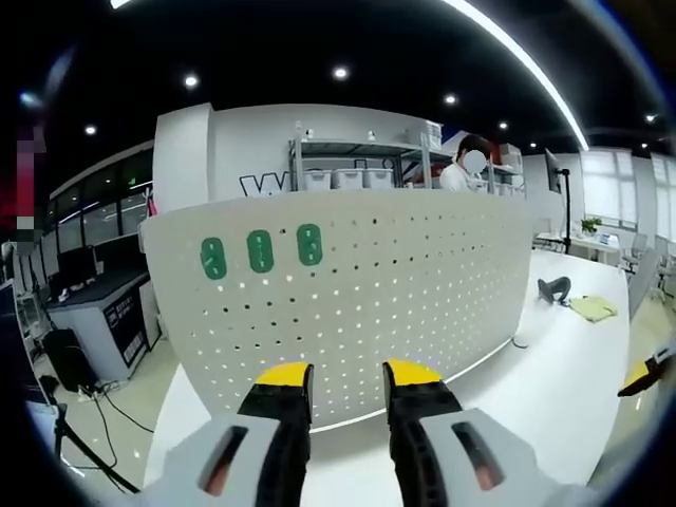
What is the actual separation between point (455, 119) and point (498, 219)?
13.514ft

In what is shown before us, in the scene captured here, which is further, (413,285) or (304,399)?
(413,285)

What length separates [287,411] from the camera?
0.07 meters

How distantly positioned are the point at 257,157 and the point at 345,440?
270.5 cm

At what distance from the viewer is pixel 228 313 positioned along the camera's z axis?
21.9 cm

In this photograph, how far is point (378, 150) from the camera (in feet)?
8.05

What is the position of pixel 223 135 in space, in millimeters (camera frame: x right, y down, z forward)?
(-1444, -1479, 2093)

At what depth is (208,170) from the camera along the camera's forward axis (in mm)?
1986

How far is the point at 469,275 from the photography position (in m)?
0.33

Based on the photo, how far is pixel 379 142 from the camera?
7.208 feet

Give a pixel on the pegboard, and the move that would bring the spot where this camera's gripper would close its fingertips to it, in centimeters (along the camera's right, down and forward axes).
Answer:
(371,305), offset (3.7, 0.8, 15.0)

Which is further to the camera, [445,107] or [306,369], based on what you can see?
[445,107]

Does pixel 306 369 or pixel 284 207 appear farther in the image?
pixel 284 207

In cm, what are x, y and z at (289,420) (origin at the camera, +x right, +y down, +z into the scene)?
(-1.9, 5.6, 6.1)

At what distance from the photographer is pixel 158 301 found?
7.37 inches

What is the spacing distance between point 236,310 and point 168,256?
98mm

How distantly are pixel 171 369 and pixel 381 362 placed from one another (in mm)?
2017

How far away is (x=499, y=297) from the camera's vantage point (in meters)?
0.38
